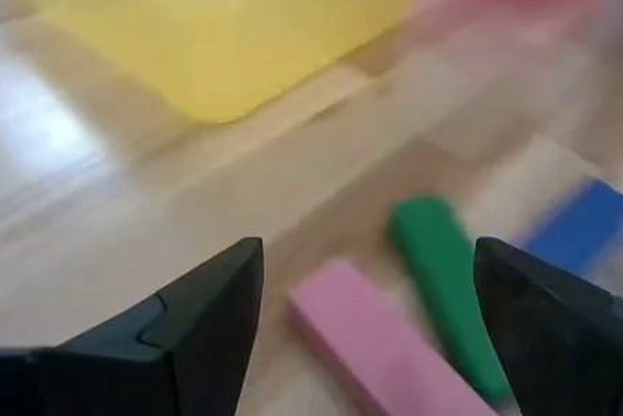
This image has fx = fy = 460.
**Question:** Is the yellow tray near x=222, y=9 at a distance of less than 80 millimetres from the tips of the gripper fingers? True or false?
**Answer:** False

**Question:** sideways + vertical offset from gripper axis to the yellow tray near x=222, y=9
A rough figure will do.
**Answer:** Aligning the claw with the yellow tray near x=222, y=9 in the end effector's frame takes 5 centimetres to the left and 6 centimetres up.

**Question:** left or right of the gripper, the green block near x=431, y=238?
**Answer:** Confirmed: right.

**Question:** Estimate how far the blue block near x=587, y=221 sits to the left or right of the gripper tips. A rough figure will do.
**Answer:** Probably 9 centimetres to the right.

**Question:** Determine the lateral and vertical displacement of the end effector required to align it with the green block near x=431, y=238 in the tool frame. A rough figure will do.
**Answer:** It's 3 centimetres to the right and 2 centimetres down in the gripper's frame.

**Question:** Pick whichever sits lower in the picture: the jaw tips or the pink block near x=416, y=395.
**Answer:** In the picture, the pink block near x=416, y=395 appears lower than the jaw tips.

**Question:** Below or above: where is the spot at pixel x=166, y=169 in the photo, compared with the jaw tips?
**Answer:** The spot at pixel x=166, y=169 appears above the jaw tips in the photo.

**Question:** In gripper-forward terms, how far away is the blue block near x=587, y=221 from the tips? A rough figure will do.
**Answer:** Around 6 centimetres forward.

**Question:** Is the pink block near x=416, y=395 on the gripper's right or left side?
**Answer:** Right!

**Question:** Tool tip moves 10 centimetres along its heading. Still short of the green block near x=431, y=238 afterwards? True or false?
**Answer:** False

